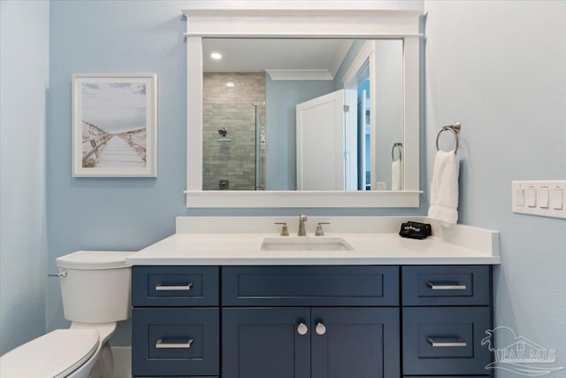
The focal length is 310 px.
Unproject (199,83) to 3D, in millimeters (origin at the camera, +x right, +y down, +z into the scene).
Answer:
(-471, -593, 1769)

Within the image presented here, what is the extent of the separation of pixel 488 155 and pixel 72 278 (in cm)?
195

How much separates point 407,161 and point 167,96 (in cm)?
141

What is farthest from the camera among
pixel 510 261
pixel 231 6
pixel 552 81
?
pixel 231 6

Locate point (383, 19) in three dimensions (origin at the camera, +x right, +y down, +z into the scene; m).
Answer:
(0.57, -0.96, 1.78)

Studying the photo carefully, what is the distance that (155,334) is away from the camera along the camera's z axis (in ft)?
3.92

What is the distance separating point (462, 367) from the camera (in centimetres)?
119

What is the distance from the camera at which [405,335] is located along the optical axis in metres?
1.18

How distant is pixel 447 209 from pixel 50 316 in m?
2.20

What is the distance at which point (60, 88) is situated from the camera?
1785mm

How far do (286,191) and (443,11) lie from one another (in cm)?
122

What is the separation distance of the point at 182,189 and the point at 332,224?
879 mm

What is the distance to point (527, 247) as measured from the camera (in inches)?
41.3

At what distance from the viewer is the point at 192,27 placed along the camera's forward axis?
1.76 metres

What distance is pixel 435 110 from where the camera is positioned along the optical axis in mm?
1678

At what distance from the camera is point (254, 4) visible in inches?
69.5

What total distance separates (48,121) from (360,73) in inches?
70.2

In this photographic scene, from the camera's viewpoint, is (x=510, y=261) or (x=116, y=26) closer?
(x=510, y=261)

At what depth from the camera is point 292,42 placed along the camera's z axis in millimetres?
1793

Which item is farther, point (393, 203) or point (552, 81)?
point (393, 203)

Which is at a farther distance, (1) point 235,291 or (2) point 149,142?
(2) point 149,142

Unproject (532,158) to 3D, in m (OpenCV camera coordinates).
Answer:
(0.81, -0.10, 1.01)

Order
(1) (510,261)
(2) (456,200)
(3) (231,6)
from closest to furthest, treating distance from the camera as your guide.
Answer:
(1) (510,261) → (2) (456,200) → (3) (231,6)
